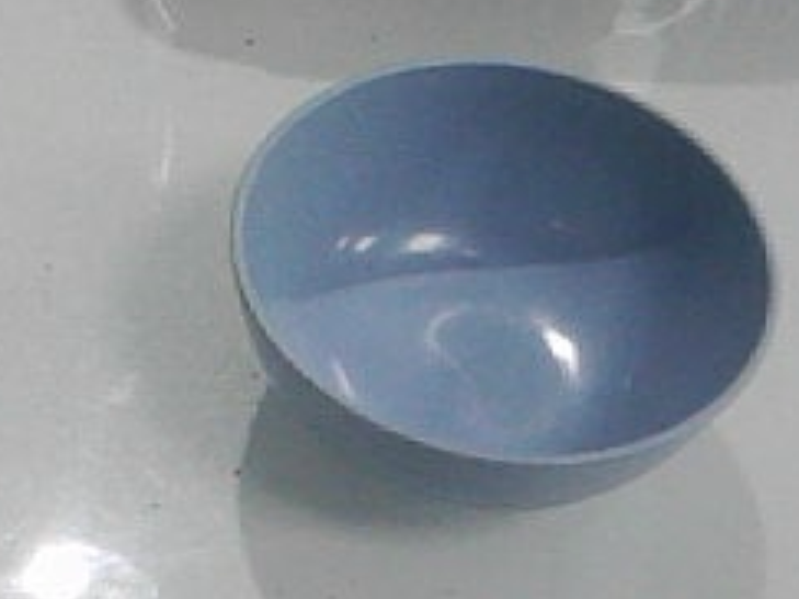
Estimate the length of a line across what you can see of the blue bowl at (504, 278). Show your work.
True size ≈ 13.4 cm
Edges: (235, 266), (771, 266)
Size in pixels = 771 - 235 = 536 px
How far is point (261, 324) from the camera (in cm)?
38.5
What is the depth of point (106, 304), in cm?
46.3
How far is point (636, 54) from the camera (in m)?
0.53
